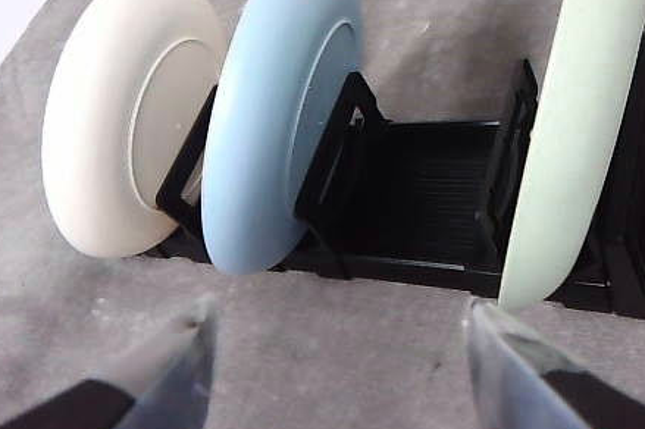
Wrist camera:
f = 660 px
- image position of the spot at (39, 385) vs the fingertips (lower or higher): Lower.
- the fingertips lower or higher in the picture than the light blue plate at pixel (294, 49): Lower.
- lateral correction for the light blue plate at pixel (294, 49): Left: 2.3 centimeters.
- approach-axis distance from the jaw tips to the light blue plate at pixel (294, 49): 19.9 centimeters.
